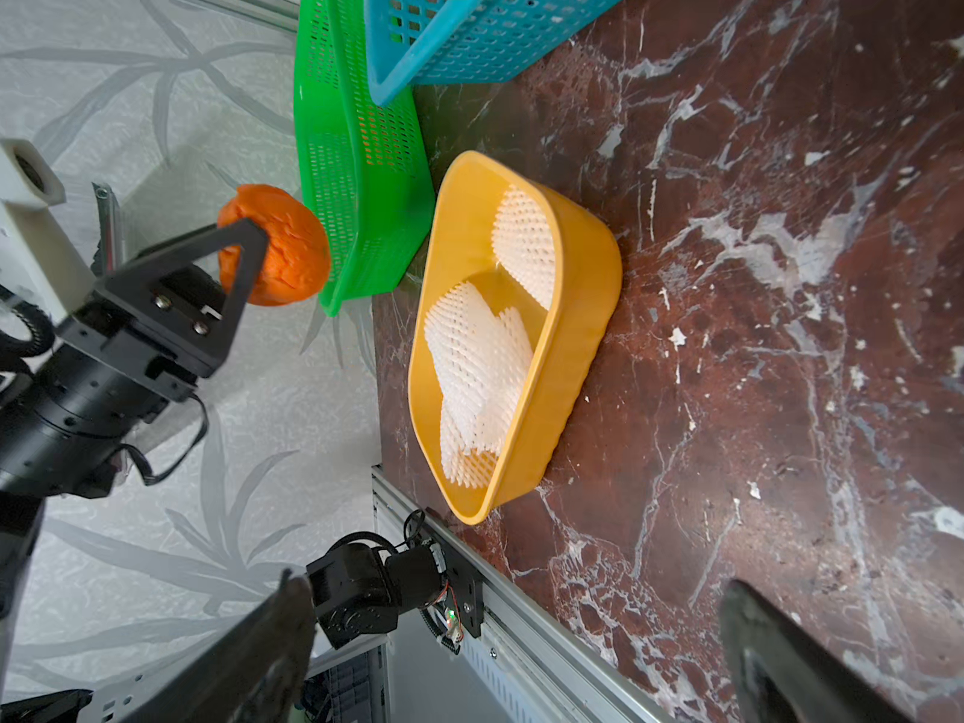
The off-center distance of the yellow oval plastic tray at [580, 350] from the gripper centerline is 41 mm to the right.
Reaching the bare wrinkled orange means the fingers travel 137 mm to the left, 27 mm up and 189 mm forward.
The camera sees the yellow oval plastic tray at a depth of 256 mm.
